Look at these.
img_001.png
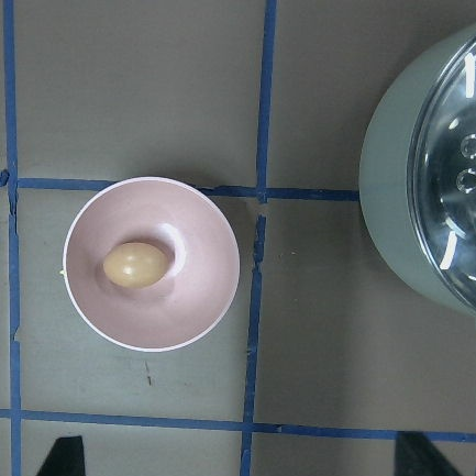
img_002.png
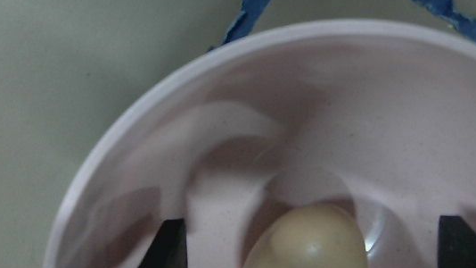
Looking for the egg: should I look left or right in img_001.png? left
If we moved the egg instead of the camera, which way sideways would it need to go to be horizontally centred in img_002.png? left
